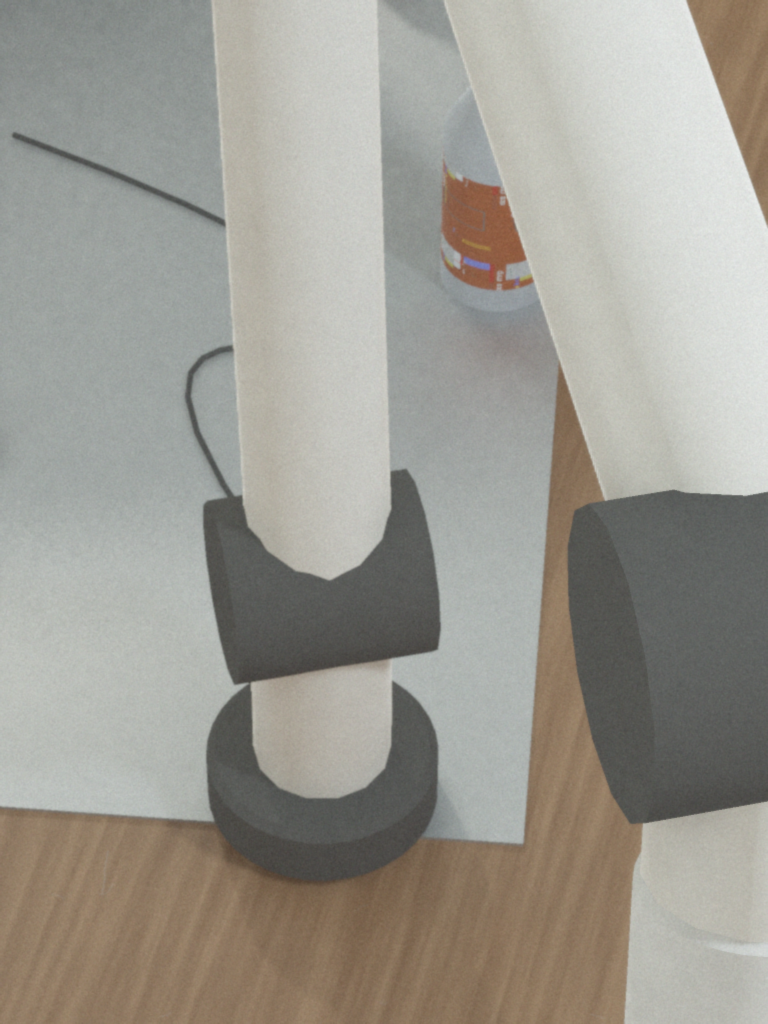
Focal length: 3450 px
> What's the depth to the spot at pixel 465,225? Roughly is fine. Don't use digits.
Six feet.
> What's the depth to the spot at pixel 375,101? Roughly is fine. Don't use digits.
Four feet.
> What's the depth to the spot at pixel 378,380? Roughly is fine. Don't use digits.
Five feet.
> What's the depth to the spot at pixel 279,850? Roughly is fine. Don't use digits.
Five feet.
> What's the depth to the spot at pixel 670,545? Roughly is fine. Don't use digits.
Three feet.
